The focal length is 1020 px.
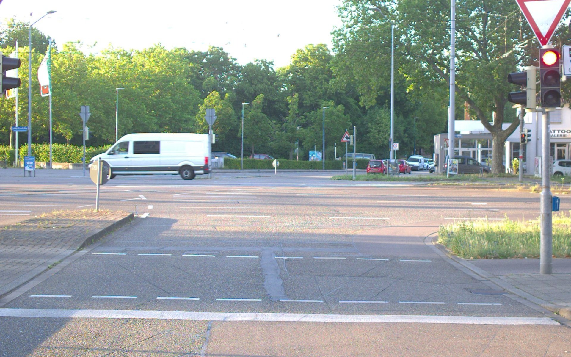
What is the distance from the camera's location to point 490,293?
12.9 metres

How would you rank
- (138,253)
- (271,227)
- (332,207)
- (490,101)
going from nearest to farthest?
1. (138,253)
2. (271,227)
3. (332,207)
4. (490,101)

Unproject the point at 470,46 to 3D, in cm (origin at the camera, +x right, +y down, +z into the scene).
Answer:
(1194, -815, 6526)

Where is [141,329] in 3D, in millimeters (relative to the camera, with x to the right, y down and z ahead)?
(-1308, 1419, 9400)

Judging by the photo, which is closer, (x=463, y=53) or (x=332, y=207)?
(x=332, y=207)

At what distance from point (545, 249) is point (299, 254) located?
4074 millimetres

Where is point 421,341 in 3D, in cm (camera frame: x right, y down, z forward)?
(122, 146, 901)

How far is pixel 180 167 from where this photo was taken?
56.1 m

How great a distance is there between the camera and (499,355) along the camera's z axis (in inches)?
336

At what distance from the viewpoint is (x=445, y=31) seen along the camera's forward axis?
6380 centimetres

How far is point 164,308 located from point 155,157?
45.9 meters

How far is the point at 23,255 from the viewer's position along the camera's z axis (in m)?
15.3

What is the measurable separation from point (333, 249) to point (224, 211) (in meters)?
9.08

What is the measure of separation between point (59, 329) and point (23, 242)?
25.2 ft

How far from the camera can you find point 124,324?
9644mm

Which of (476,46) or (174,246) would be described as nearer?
(174,246)

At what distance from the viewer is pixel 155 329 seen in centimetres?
940

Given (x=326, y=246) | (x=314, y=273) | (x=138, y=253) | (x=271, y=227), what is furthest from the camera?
(x=271, y=227)

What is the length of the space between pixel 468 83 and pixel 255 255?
198 feet

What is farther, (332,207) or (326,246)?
(332,207)

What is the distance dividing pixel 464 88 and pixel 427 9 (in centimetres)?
704

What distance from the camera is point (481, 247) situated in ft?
56.8

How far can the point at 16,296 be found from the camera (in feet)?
37.7
